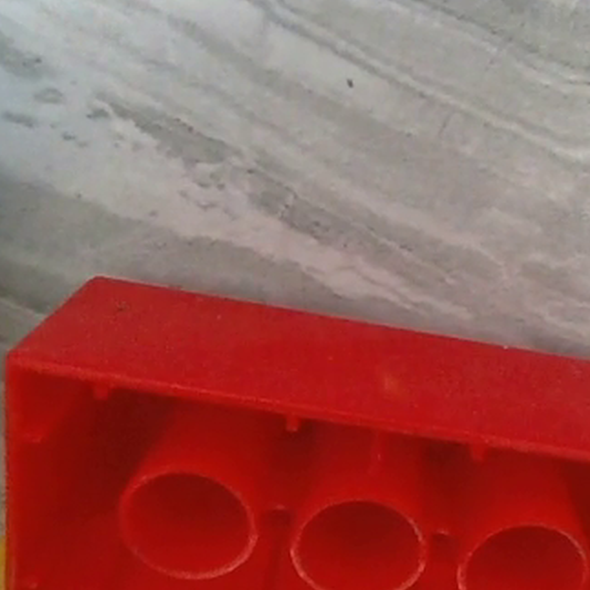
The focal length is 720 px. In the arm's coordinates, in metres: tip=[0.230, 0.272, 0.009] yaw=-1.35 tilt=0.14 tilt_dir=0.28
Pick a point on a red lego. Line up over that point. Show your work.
Red lego: at (256, 490)
Where the gripper would land: (410, 542)
Error right in the image ≈ -0.013 m
Error up in the image ≈ 0.023 m
Image right, in the arm's axes = (cos(yaw), sin(yaw)) = (cos(-1.35), sin(-1.35)) = (0.219, -0.976)
Image up, in the arm's axes = (-sin(yaw), cos(yaw)) = (0.976, 0.219)
Move = error right * image right + error up * image up = -0.013 * (0.219, -0.976) + 0.023 * (0.976, 0.219) = (0.020, 0.018) m
Goal = tip + move = (0.230, 0.272) + (0.020, 0.018) = (0.250, 0.290) m
Length of the move = sqrt(0.020^2 + 0.018^2) = 0.027 m
Lined up before moving (within 0.02 m)? 0.027 >= 0.02, so no
